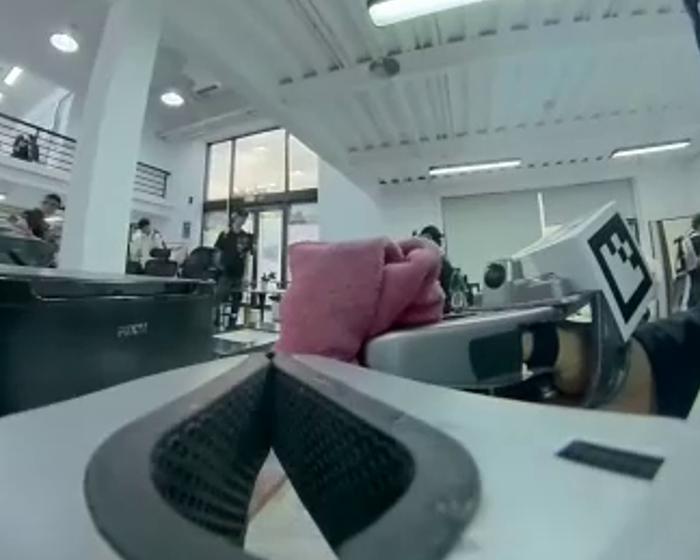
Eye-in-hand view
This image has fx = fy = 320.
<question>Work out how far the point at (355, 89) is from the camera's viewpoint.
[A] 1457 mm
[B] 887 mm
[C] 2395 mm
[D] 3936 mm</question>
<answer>C</answer>
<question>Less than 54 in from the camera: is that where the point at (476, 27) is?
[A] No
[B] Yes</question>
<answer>A</answer>
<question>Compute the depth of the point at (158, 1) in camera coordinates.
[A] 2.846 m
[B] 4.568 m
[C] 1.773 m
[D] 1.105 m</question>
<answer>D</answer>
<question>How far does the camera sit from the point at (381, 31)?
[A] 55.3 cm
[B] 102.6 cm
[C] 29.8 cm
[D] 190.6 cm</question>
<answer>D</answer>
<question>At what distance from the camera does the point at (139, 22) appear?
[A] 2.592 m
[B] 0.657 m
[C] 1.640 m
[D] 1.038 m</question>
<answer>D</answer>
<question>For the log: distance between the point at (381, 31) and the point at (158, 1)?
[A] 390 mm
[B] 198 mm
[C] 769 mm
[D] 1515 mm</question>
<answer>D</answer>
